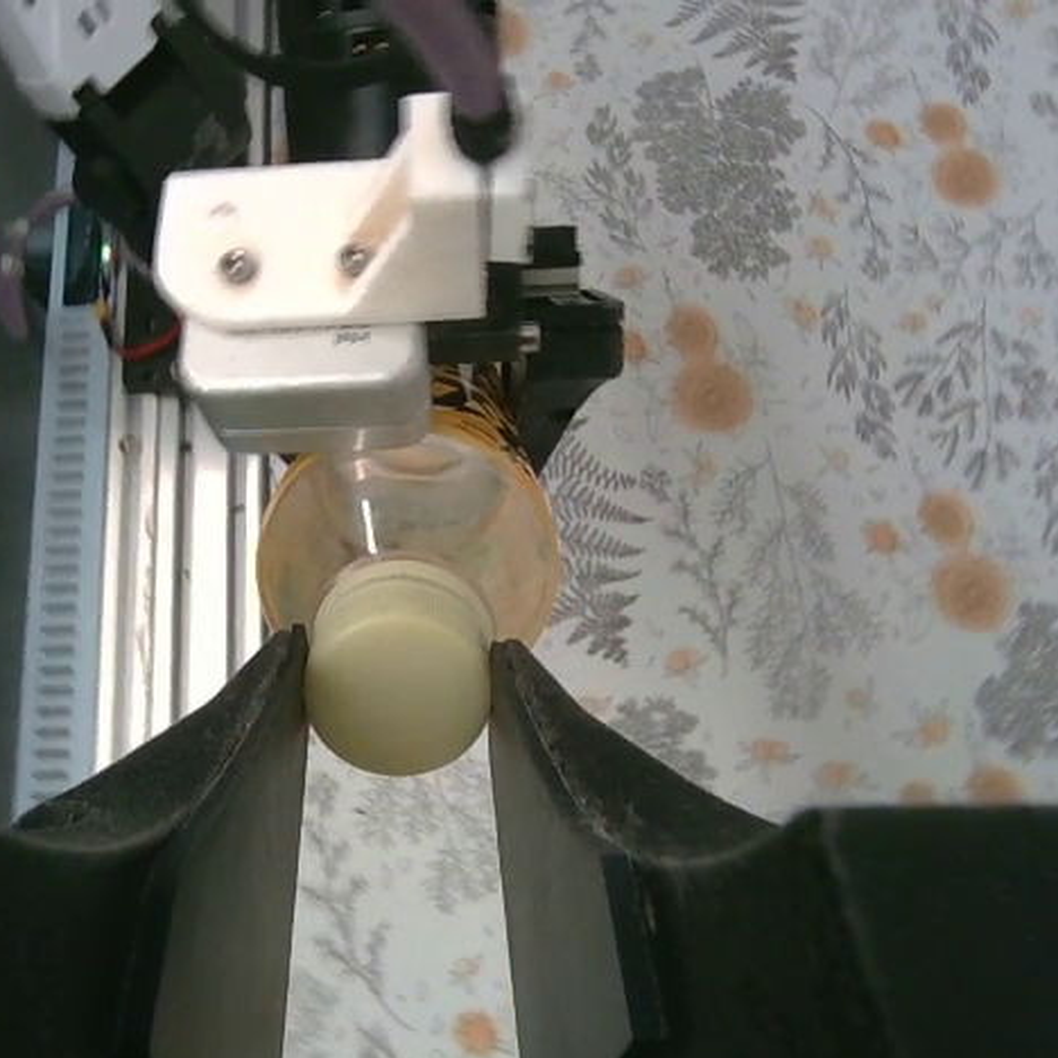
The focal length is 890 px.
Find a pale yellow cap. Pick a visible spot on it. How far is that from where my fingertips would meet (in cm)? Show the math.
Where the fingertips would meet: pixel (400, 653), depth ≈ 14.9 cm
Pale yellow cap: pixel (399, 679), depth ≈ 13.6 cm
Forward = object depth − fingertip depth = 13.6 − 14.9 = -1.3 cm
Right of the fingertips ≈ 0.0 cm
Down from the fingertips ≈ 0.2 cm
Straight-line distance = √(forward² + right² + down²) = √((-1.3)² + 0.0² + 0.2²) = 1.3 cm
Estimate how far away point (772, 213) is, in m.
0.539
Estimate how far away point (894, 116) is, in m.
0.555
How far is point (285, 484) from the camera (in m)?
0.172
